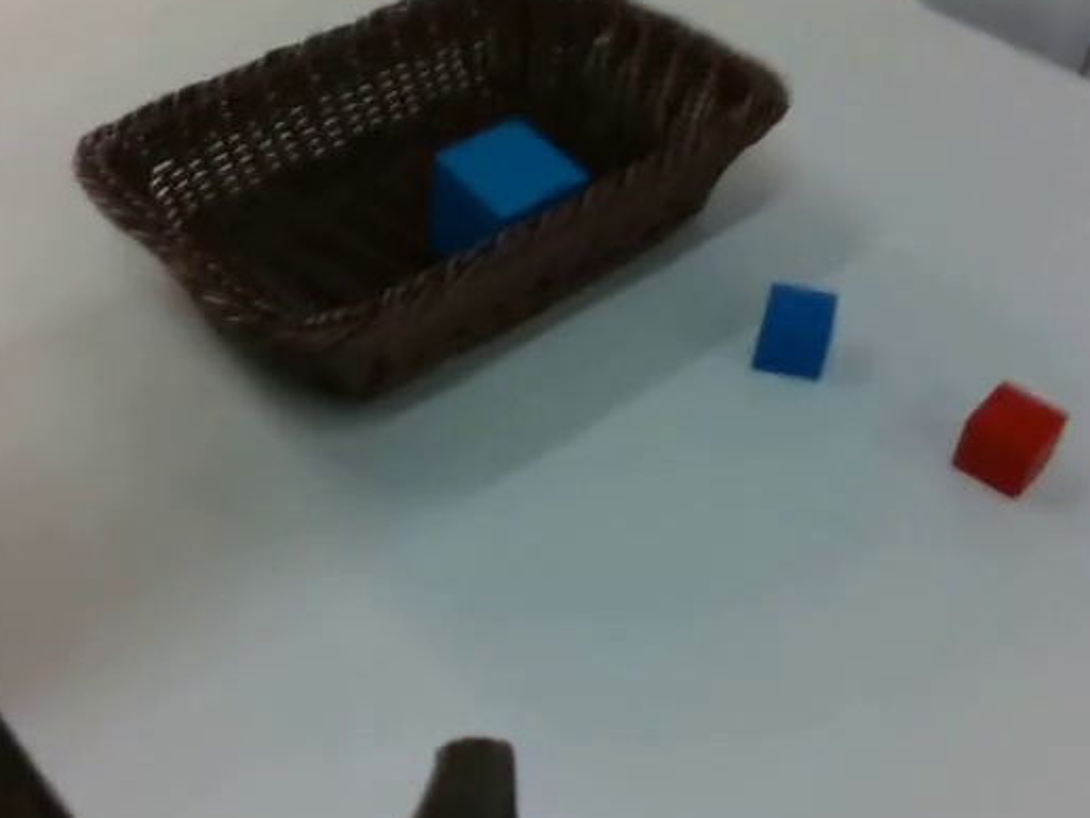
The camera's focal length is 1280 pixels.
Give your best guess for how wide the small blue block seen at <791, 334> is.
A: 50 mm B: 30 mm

B

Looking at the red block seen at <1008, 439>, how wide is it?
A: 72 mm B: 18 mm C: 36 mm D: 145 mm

C

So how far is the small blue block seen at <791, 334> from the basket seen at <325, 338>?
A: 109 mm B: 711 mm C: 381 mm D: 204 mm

D

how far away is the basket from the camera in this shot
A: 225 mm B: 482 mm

B

